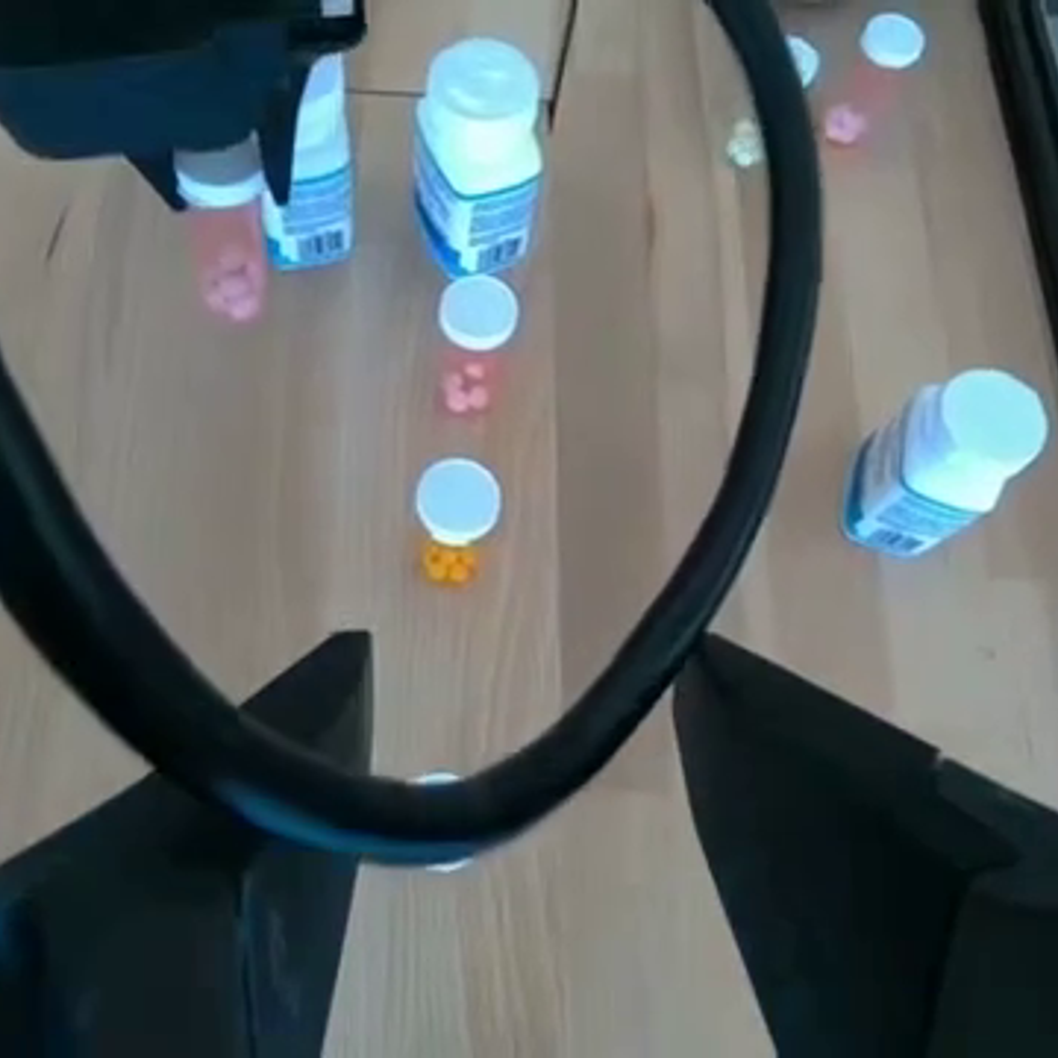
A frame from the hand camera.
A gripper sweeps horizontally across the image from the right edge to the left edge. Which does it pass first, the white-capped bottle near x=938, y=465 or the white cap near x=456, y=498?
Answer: the white-capped bottle
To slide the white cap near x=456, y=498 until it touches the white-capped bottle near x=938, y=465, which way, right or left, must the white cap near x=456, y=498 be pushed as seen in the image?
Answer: right
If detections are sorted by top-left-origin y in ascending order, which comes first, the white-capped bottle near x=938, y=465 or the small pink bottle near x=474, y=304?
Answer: the small pink bottle
